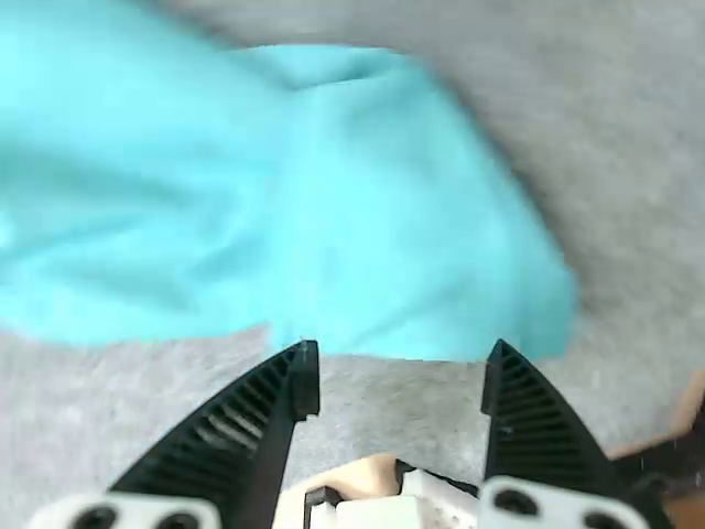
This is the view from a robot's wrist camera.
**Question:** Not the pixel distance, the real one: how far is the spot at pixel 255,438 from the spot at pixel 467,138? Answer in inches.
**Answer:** 5.8 in

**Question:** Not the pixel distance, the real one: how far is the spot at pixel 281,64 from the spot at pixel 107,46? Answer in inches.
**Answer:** 2.5 in

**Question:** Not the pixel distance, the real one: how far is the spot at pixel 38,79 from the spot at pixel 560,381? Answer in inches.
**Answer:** 10.3 in

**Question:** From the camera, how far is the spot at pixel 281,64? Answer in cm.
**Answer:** 18.9 cm

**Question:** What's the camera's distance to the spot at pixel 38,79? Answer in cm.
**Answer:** 19.1 cm

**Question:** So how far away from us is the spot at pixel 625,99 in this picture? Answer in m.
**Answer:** 0.191 m

